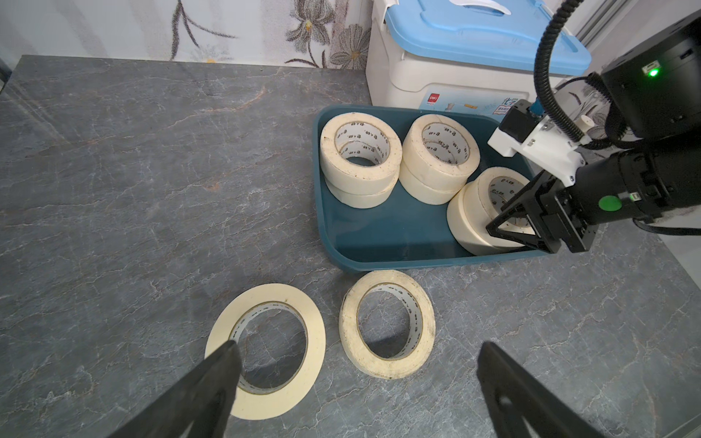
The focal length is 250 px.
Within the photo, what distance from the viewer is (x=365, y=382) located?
0.28 m

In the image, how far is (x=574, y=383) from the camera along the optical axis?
0.33 metres

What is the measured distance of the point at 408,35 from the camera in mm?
311

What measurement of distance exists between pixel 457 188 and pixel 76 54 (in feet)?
2.18

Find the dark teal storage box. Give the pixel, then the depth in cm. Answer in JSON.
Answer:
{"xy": [398, 227], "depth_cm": 38.0}

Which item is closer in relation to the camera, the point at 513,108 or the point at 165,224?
the point at 513,108

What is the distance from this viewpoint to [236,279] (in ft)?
1.00

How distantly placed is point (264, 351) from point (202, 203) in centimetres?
20.5

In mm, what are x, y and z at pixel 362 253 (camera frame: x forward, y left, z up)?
(350, -9, -50)

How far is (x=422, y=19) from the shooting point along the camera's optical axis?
0.33m

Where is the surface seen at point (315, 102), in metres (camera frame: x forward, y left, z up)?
(0.477, 0.080, 0.209)

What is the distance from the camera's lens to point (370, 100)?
51.4 cm

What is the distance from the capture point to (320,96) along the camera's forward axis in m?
0.49

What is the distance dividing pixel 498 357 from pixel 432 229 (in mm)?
322

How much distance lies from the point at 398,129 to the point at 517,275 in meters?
0.29

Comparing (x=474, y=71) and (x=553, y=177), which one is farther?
(x=474, y=71)

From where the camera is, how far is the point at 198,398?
0.07 m

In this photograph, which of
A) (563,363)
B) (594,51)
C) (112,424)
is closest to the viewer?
(112,424)
